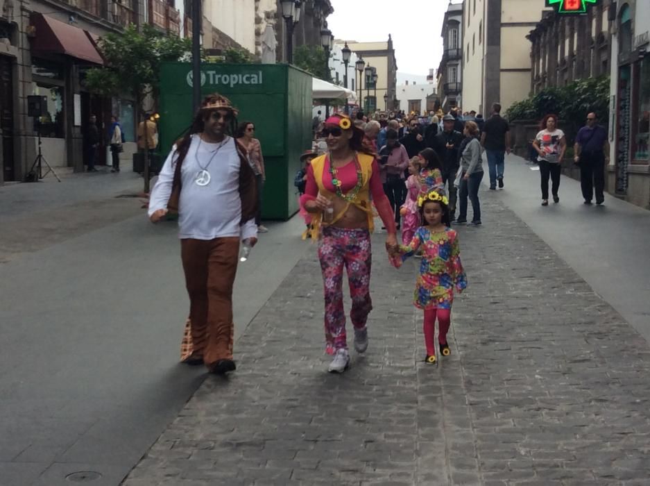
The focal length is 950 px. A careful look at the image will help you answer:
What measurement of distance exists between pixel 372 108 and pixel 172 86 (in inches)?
2462

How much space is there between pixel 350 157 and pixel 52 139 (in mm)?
22320

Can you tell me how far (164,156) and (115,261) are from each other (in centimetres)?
434

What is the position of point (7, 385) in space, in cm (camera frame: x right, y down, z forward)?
(-198, 89, 595)

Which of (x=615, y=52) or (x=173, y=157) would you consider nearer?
(x=173, y=157)

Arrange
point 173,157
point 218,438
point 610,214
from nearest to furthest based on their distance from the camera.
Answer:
point 218,438
point 173,157
point 610,214

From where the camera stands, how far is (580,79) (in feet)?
101

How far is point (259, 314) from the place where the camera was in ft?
26.7

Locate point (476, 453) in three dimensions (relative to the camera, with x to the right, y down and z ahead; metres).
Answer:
(0.75, 1.04, 4.71)

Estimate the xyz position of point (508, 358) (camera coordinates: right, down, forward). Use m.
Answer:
(1.27, 0.80, 6.61)

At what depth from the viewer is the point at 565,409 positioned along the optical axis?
542cm

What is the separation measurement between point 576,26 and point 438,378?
32669 mm

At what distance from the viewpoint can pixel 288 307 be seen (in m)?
8.42

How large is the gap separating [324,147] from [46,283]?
7539mm

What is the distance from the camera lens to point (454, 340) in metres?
7.17

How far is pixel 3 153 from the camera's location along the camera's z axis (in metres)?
23.3

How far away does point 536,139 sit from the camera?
58.3 ft

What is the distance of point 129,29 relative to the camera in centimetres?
2128

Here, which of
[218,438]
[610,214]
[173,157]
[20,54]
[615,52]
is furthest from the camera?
[20,54]

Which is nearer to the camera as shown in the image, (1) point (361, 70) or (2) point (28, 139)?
(2) point (28, 139)

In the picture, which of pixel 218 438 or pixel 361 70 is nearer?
pixel 218 438

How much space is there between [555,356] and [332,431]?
2.22 m

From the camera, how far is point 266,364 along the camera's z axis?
6.46m
